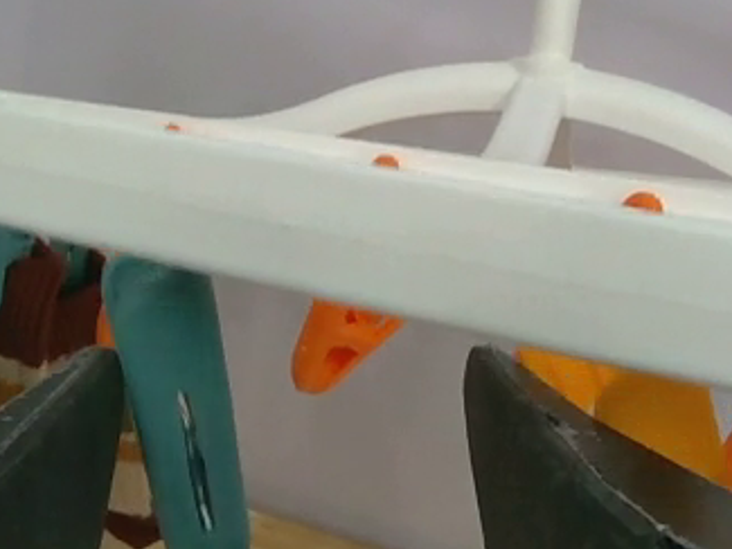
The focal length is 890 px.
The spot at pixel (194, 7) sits 48 centimeters from the camera.
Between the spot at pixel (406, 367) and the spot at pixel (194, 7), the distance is 27 centimeters.
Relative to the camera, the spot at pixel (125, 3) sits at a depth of 48 centimeters.
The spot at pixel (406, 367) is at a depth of 60 centimeters.
